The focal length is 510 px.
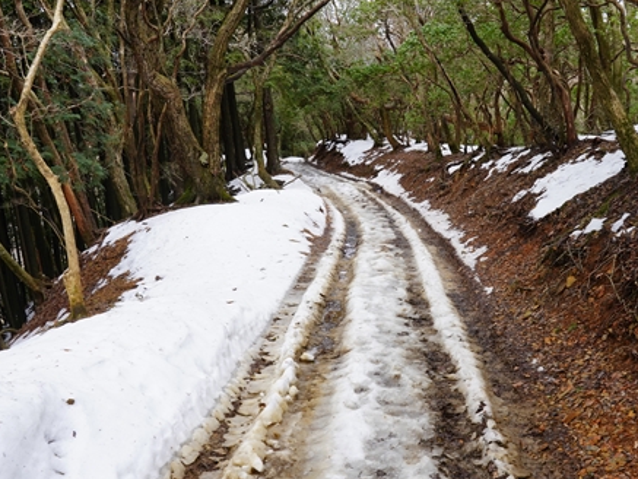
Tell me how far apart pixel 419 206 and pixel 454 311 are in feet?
34.2

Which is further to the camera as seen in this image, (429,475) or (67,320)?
(67,320)

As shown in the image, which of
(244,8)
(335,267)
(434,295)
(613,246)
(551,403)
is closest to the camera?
(551,403)

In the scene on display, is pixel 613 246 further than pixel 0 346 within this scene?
No

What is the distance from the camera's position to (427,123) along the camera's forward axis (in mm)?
21580

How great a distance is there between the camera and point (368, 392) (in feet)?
17.2

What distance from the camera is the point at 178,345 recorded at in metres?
5.89

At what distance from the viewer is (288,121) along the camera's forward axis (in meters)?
43.0

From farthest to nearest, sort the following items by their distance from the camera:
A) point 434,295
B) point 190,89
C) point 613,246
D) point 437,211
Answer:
1. point 190,89
2. point 437,211
3. point 434,295
4. point 613,246

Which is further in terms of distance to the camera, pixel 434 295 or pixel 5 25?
pixel 5 25

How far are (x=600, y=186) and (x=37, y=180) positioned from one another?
14021 mm

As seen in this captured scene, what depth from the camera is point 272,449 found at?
14.9 ft

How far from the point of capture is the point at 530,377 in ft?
17.4

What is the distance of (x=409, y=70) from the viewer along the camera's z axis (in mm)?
19545

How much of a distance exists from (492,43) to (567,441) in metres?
13.1

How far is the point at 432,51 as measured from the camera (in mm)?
16243

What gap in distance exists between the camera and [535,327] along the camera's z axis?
20.7ft

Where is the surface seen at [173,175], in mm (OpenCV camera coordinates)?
(-5396, -2381, 19453)

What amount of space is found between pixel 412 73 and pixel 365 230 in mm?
10032

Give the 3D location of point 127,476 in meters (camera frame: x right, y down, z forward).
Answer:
(-1.46, 1.82, 4.08)

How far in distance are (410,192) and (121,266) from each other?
12021 mm

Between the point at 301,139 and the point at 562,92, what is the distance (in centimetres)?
5347

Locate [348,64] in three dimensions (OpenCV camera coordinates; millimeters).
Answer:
(1611, -9353, 27311)
